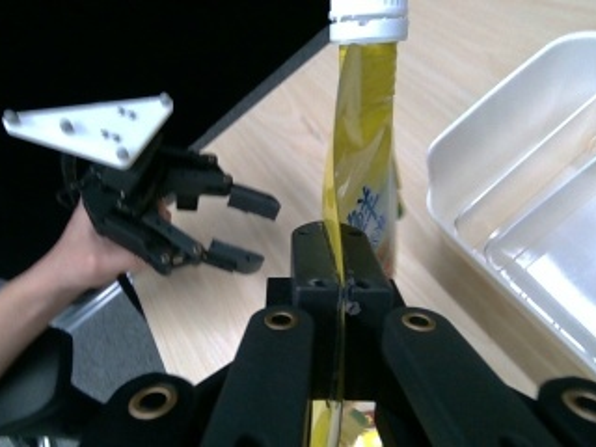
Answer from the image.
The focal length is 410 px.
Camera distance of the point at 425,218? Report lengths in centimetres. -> The camera is 33.8 centimetres from the point at 425,218.
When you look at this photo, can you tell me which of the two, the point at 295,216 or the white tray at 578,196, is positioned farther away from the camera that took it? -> Farther: the point at 295,216
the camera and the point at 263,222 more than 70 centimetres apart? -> No.
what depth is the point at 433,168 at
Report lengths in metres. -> I'd estimate 0.273 metres.
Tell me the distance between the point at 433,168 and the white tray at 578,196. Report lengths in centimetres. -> I'd say 9.7 centimetres.
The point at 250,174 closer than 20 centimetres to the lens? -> No.
